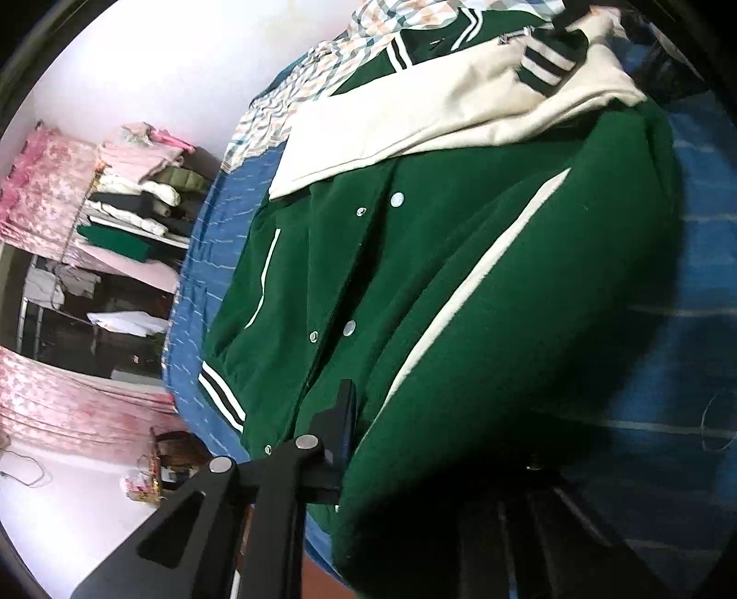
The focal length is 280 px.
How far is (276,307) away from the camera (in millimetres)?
316

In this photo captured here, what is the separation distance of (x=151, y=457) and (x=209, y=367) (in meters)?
2.032

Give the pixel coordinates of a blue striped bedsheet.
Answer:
[691,323]

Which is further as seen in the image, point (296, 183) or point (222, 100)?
point (222, 100)

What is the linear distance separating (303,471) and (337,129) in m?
0.430

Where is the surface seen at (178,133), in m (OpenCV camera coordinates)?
(-1.338, -1.245, 1.350)

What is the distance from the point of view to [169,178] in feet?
4.467

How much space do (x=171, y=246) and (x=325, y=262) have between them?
5.986ft

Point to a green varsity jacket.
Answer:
[415,277]

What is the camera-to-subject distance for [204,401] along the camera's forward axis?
0.461 meters

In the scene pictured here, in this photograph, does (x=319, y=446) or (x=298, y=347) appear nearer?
(x=319, y=446)

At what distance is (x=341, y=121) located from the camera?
1.176 ft

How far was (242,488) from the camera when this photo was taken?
6.1cm

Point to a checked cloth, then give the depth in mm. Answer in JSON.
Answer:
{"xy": [323, 69], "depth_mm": 590}

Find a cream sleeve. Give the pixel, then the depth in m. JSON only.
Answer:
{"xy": [438, 115], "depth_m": 0.226}

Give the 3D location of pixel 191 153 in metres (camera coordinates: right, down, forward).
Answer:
(-1.277, -1.131, 1.508)

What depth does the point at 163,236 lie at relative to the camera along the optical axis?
1.432 meters

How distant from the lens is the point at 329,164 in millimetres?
339

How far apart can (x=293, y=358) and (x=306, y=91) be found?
2.439 ft

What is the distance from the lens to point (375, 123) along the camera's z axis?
305 millimetres

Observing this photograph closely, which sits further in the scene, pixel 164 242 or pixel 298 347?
pixel 164 242
